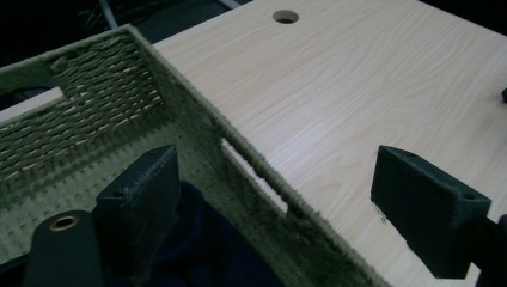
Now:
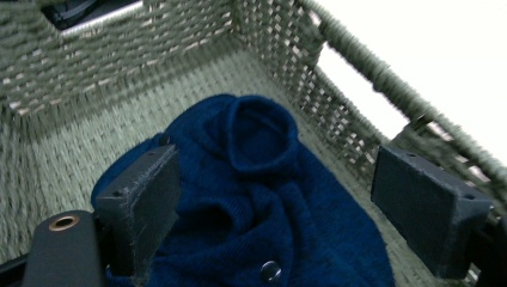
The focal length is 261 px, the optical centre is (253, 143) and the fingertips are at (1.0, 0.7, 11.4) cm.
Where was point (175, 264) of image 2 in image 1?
out of view
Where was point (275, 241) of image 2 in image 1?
out of view
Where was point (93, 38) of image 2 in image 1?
[11, 131]
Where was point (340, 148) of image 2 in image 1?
[259, 215]
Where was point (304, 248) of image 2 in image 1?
out of view
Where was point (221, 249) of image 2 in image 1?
out of view
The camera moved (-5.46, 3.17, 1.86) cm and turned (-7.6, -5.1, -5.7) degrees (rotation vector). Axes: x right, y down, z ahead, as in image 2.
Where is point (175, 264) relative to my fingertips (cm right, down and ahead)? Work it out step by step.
In image 1: out of view, so can't triangulate
Estimated depth ≈ 15.8 cm
Right of the camera = (x − centre x) × depth / focal length = (175 − 253) × 15.8 / 261 = -4.7 cm
Down from the camera = (y − centre y) × depth / focal length = (264 − 143) × 15.8 / 261 = 7.3 cm
Offset = (right, down, depth) − fingertips = (-4.7, 7.3, 15.8) − (1.0, 0.7, 11.4) = (-5.7, 6.6, 4.4) cm
Between the fingers? no
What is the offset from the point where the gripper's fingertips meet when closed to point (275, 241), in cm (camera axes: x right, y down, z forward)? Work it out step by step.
In image 1: out of view, so can't triangulate
Estimated depth ≈ 15.9 cm
Right of the camera = (x − centre x) × depth / focal length = (275 − 253) × 15.9 / 261 = 1.3 cm
Down from the camera = (y − centre y) × depth / focal length = (241 − 143) × 15.9 / 261 = 6.0 cm
Offset = (right, down, depth) − fingertips = (1.3, 6.0, 15.9) − (1.0, 0.7, 11.4) = (0.3, 5.3, 4.5) cm
Between the fingers? no
